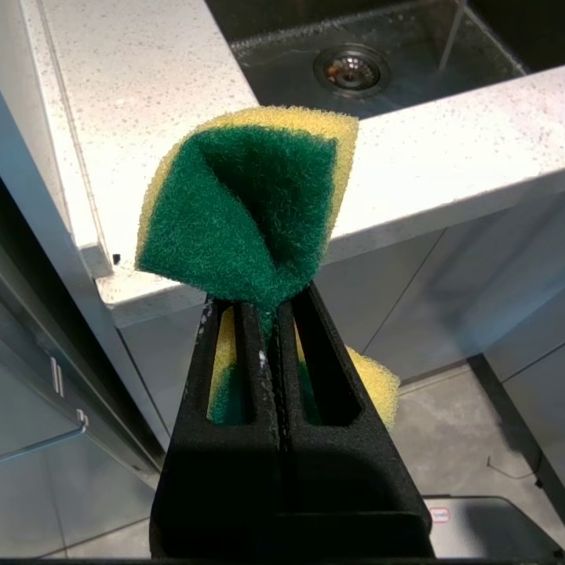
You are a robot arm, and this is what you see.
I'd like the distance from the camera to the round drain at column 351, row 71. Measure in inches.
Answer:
~30.9 inches.
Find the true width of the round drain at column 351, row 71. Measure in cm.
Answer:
~11.7 centimeters.
